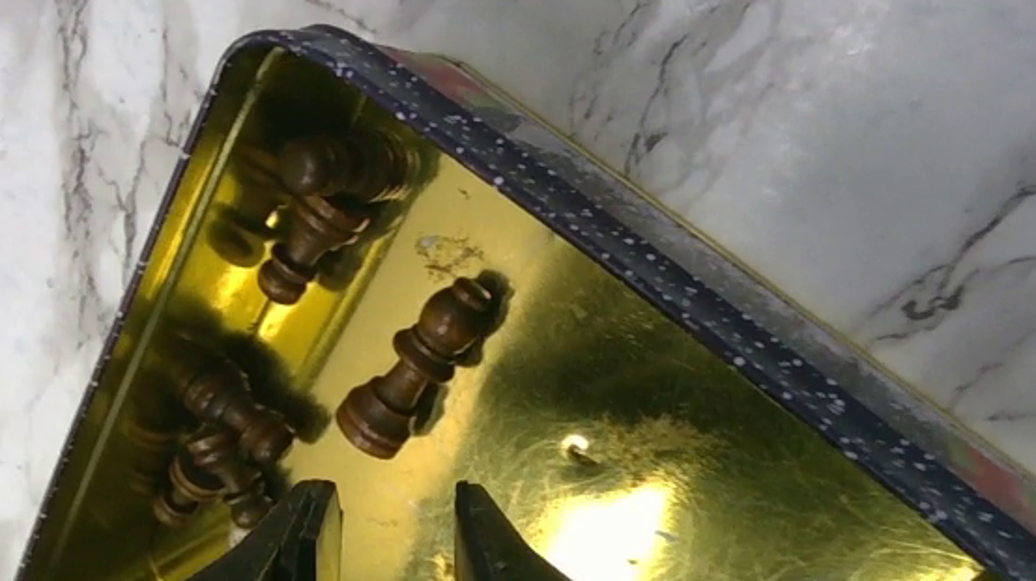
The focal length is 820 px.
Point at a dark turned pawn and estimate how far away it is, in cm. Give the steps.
Pixel: (376, 411)
Endpoints: (354, 446), (482, 287)
Span in pixels = sqrt((482 - 354)**2 + (446 - 287)**2) = 204 px
True span ~ 4.3 cm
Depth = focal length * true span / span in pixels = 820 * 4.3 / 204 = 17.3 cm
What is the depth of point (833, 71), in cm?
13.7
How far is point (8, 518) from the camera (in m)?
0.281
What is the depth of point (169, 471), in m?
0.211
